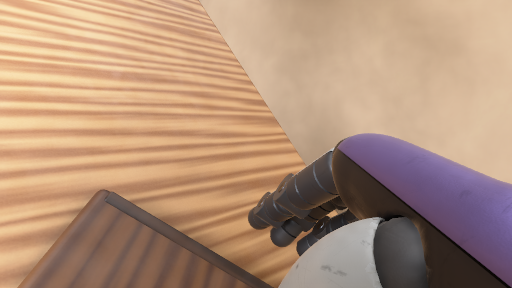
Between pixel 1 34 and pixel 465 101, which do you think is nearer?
pixel 1 34

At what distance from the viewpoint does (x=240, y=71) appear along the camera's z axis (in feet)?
2.13

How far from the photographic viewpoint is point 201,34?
65.2 centimetres

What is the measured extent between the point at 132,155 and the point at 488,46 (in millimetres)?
1481

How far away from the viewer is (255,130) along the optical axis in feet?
1.84

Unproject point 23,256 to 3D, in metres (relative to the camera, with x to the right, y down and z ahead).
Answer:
(-0.183, 0.089, 0.272)

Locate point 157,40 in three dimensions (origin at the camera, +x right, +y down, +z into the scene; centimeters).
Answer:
(-15.9, -16.8, 55.8)

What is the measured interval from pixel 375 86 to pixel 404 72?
0.15m

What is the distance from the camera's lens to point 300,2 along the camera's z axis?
192.4 cm

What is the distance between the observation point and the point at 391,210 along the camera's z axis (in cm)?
13.3

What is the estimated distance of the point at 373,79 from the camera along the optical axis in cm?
167.7

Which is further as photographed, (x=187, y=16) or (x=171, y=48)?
(x=187, y=16)

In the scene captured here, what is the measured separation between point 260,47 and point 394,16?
830 mm

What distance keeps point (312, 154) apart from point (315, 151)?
27mm

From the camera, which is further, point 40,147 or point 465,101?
point 465,101

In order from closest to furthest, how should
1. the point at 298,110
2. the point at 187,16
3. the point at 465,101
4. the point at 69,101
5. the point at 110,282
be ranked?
the point at 110,282
the point at 69,101
the point at 187,16
the point at 465,101
the point at 298,110

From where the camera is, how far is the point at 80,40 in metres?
0.46

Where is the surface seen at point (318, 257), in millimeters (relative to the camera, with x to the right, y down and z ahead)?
(24, 43, 131)

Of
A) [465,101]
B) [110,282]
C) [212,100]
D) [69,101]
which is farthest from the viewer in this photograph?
[465,101]

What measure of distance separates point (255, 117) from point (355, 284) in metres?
0.48

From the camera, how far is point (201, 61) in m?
0.59

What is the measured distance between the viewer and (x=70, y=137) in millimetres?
360

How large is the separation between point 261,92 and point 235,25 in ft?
1.65
